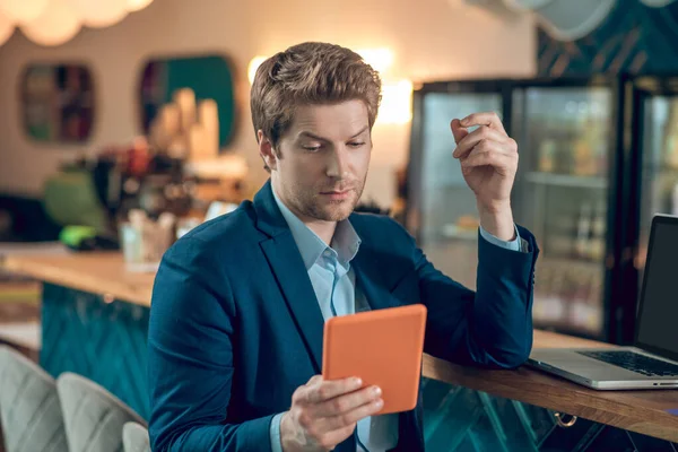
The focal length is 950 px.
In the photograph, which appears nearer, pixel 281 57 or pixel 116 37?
pixel 281 57

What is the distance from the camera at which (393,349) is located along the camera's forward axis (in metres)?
1.34

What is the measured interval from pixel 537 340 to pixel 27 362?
132 centimetres

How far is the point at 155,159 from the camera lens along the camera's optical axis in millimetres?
7430

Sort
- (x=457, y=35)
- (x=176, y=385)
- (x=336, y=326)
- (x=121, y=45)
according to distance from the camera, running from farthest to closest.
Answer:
1. (x=121, y=45)
2. (x=457, y=35)
3. (x=176, y=385)
4. (x=336, y=326)

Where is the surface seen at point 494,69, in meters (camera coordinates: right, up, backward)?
(0.94, 0.95, -5.78)

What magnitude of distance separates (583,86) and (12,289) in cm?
300

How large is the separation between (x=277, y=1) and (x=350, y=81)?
624 cm

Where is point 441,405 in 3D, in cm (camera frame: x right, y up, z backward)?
(23, -40, -212)

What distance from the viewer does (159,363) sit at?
64.2 inches

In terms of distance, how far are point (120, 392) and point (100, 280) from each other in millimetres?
510

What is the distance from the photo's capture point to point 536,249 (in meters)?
1.82

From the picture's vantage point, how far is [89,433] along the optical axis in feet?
7.09

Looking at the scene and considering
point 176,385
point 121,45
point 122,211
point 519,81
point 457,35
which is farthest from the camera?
point 121,45

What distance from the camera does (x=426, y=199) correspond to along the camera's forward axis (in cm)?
554

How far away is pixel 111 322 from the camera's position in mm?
3465

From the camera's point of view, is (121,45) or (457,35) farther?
(121,45)

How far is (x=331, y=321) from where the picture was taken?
1273 mm

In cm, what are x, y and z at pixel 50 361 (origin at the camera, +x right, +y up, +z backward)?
(-117, -55, -388)

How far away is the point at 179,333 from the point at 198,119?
22.6 ft

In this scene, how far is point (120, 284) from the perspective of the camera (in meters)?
3.01

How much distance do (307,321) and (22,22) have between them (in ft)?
11.1
